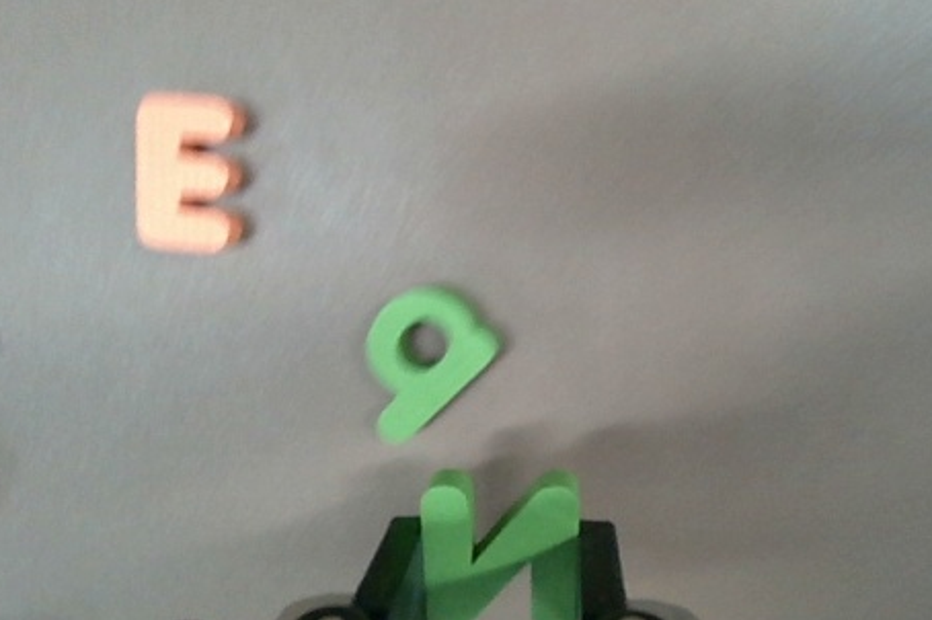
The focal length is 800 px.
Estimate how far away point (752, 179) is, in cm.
17.1
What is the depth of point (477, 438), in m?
0.182
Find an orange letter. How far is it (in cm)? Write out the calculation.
Location: (181, 177)
Edge pixels: (186, 251), (191, 95)
Apparent size = √((191 − 186)² + (251 − 95)²) = 156 px
Real size ≈ 3.3 cm
Depth = focal length × real size ÷ apparent size = 800 × 3.3 ÷ 156 = 16.9 cm
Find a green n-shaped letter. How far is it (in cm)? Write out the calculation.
Location: (469, 571)
Edge pixels: (423, 551), (577, 551)
Apparent size = 577 − 423 = 154 px
Real size ≈ 2.9 cm
Depth = focal length × real size ÷ apparent size = 800 × 2.9 ÷ 154 = 15.1 cm
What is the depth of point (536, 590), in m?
0.153
